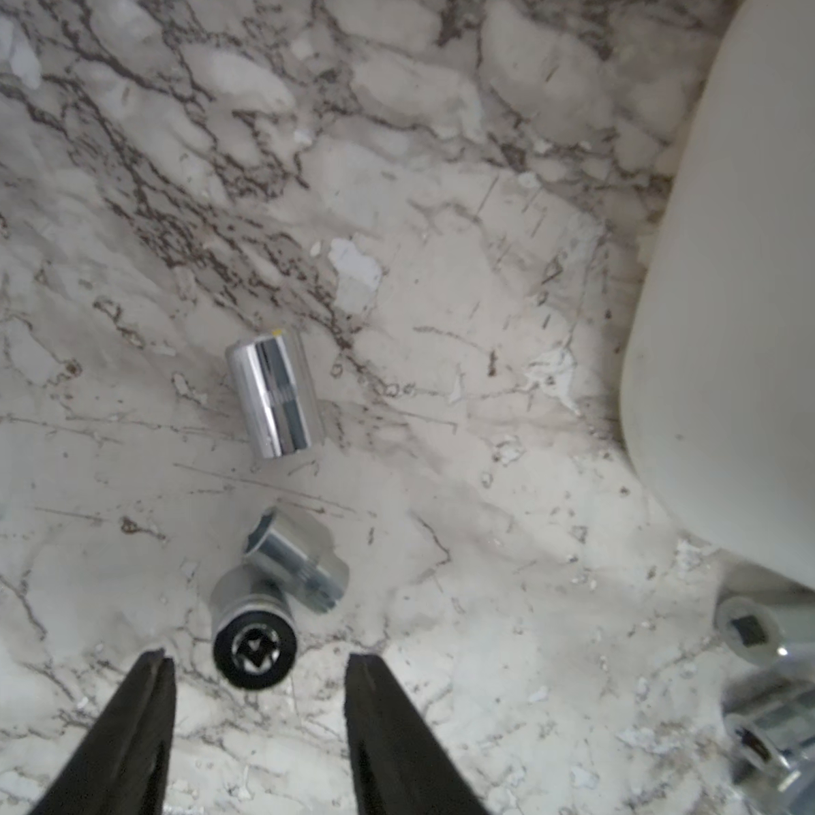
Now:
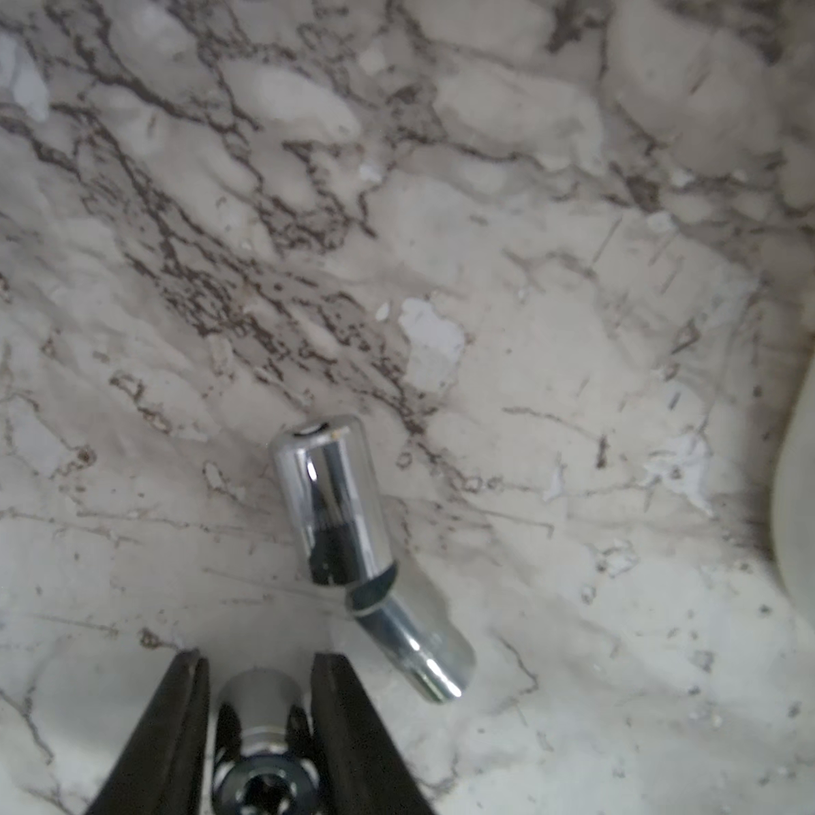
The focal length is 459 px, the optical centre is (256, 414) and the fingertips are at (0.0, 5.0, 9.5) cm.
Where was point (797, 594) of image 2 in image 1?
[645, 477]
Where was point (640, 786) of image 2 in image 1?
[535, 641]
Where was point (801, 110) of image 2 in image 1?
[627, 96]
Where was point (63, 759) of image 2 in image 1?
[54, 635]
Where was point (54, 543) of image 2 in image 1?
[46, 443]
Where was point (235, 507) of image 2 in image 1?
[199, 410]
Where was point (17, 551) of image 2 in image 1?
[14, 451]
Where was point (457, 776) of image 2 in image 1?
[388, 638]
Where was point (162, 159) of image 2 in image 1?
[135, 122]
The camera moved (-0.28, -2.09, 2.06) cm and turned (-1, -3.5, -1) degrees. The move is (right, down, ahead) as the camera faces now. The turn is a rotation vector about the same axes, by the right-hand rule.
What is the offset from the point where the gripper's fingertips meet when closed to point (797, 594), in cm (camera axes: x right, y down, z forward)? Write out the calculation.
In image 1: (645, 477)
Lens distortion: small
Corrected for the turn = (645, 477) rotated by (1, 3.5, 1) degrees = (694, 480)
Disparity in y = 480 - 594 = -114 px
Pixels from centre = 480 - 414 = 66 px
Depth = (focal length * move down - pixels from centre * move ahead) / disparity = (459 * (-2.09) - 66 * 2.06) / (-114) = (-959.31 - 135.96) / (-114) = -1095.27 / (-114) = 9.6 cm
Right of the camera: about 11.3 cm
Down from the camera: about 3.5 cm
Offset = (right, down, depth) - fingertips = (11.3, 3.5, 9.6) - (0.0, 5.0, 9.5) = (11.3, -1.5, 0.1) cm
Would the fingertips close on that exact spot? no
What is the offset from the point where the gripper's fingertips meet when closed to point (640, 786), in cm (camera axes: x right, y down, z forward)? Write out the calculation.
In image 1: (535, 641)
Lens distortion: small
Corrected for the turn = (535, 641) rotated by (1, 3.5, 1) degrees = (568, 645)
Disparity in y = 645 - 786 = -141 px
Pixels from centre = 645 - 414 = 231 px
Depth = (focal length * move down - pixels from centre * move ahead) / disparity = (459 * (-2.09) - 231 * 2.06) / (-141) = (-959.31 - 475.86) / (-141) = -1435.17 / (-141) = 10.2 cm
Right of the camera: about 8.6 cm
Down from the camera: about 7.8 cm
Offset = (right, down, depth) - fingertips = (8.6, 7.8, 10.2) - (0.0, 5.0, 9.5) = (8.6, 2.8, 0.7) cm
Would the fingertips close on that exact spot? no
